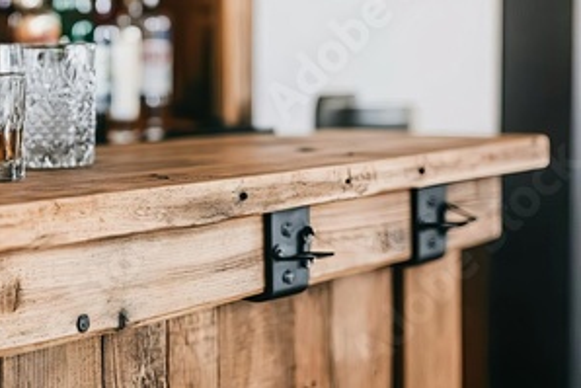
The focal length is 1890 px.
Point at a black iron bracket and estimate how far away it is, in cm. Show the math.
Position in the image: (287, 254)
Endpoints: (279, 297), (295, 209)
Size in pixels = sqrt((295 - 279)^2 + (297 - 209)^2) = 89 px
Physical size ≈ 7.2 cm
Depth = focal length * physical size / size in pixels = 1890 * 7.2 / 89 = 152.9 cm
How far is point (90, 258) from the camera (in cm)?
135.0
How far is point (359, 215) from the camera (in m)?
1.639
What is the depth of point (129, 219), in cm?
133.1
